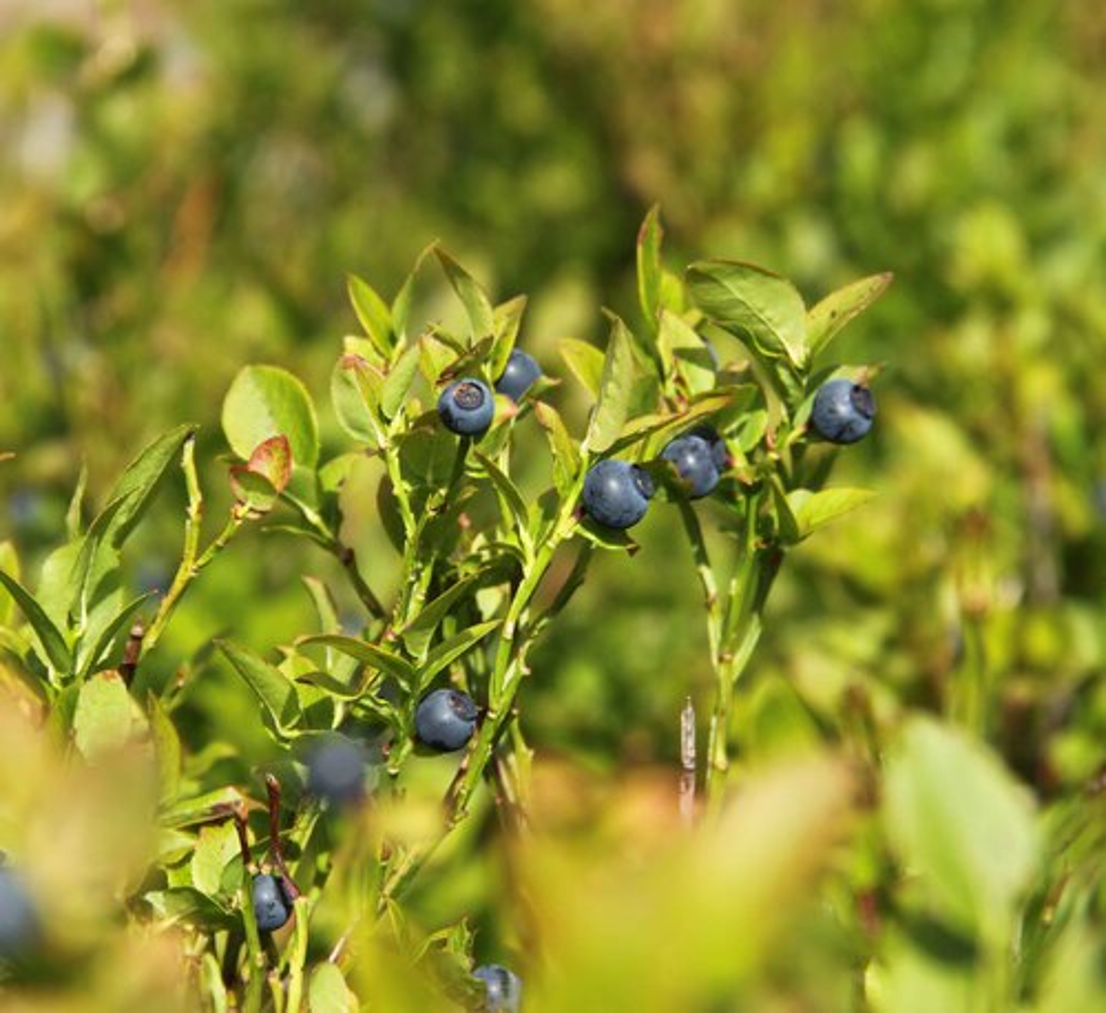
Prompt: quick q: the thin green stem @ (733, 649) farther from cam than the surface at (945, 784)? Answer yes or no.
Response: yes

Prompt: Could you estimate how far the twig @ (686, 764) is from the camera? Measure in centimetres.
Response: 26.0

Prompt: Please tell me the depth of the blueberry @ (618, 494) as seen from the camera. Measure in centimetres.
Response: 26.5

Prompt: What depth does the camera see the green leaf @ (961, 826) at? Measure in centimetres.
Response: 20.8

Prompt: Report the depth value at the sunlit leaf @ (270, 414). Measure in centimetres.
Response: 29.1

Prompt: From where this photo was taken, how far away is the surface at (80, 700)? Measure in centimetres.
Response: 26.2

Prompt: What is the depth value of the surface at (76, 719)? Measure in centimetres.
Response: 26.3

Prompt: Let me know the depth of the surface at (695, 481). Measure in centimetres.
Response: 27.7

